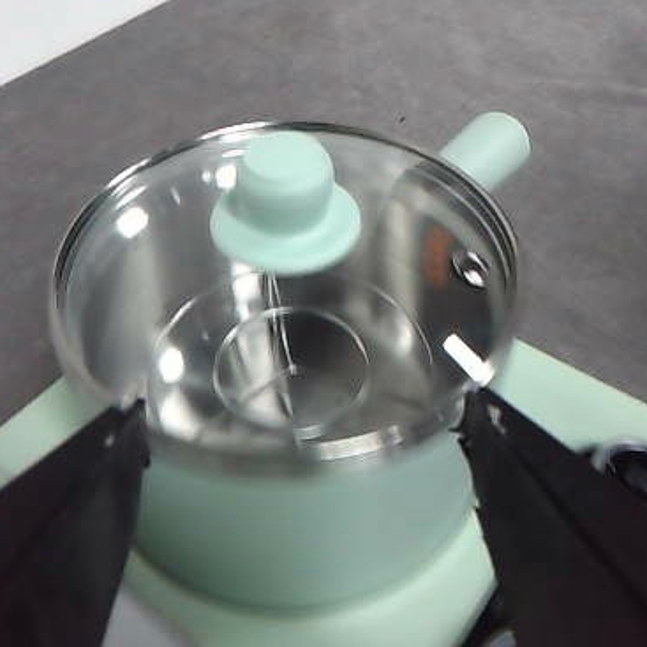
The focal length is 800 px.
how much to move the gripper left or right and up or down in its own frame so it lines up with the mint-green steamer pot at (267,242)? The in-plane displacement from the gripper axis to the mint-green steamer pot at (267,242) amounts to 1.3cm to the left and 2.2cm down.
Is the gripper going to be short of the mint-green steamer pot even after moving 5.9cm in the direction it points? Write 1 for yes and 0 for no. 1
